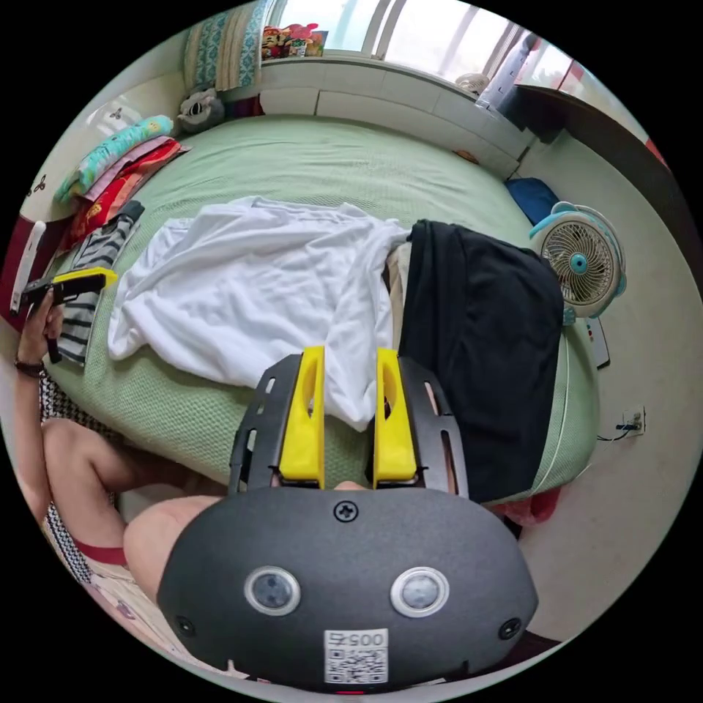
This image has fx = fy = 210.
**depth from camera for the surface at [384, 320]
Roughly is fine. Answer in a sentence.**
From the lens, the surface at [384, 320] is about 26 centimetres away.

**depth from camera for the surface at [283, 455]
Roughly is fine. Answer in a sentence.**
From the lens, the surface at [283, 455] is about 6 centimetres away.

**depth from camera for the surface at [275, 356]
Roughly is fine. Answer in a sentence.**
From the lens, the surface at [275, 356] is about 27 centimetres away.

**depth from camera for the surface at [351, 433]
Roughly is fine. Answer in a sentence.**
From the lens, the surface at [351, 433] is about 25 centimetres away.

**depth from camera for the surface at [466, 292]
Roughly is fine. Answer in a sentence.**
From the lens, the surface at [466, 292] is about 21 centimetres away.

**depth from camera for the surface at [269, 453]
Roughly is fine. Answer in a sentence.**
From the lens, the surface at [269, 453] is about 6 centimetres away.

